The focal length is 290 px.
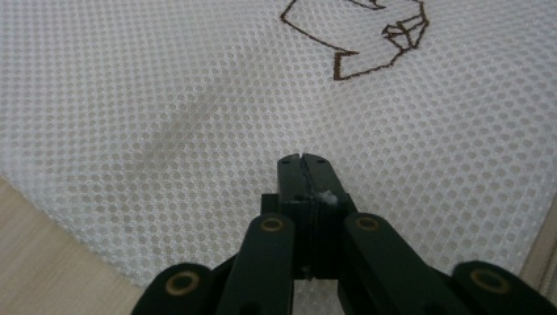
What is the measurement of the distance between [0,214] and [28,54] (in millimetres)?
86

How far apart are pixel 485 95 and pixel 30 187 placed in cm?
22.3

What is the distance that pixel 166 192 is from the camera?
0.135 m

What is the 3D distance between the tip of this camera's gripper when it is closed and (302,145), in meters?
0.032

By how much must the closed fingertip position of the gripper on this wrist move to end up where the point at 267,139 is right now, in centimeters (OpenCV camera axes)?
(-1.5, -1.6, 2.9)

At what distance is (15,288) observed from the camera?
0.133 m

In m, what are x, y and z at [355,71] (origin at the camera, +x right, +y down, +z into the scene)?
(0.041, -0.046, 0.151)

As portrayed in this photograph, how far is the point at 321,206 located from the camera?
0.080 metres

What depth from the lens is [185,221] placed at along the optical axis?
0.432ft

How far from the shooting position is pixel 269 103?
0.149 metres

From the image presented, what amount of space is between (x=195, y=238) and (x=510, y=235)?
0.135 metres

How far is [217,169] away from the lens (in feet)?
0.452

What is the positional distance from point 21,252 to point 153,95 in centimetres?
9.9

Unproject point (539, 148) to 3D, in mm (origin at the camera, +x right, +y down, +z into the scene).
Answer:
(115, -4, 125)

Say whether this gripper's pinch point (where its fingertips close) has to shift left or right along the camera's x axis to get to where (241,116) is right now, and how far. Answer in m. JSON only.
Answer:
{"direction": "left", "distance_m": 0.029}

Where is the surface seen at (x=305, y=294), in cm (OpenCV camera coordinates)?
(0.9, 4.6, 9.6)

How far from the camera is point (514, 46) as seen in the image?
0.145m

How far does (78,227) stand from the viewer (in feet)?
0.423

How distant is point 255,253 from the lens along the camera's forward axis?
63 mm

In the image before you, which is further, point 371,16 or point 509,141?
point 371,16

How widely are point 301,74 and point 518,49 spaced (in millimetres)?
111

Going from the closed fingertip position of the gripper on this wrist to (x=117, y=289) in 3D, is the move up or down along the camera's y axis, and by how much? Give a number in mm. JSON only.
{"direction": "down", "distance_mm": 54}

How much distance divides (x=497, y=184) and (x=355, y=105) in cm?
7.2

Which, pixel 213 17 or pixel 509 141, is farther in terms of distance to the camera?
pixel 213 17
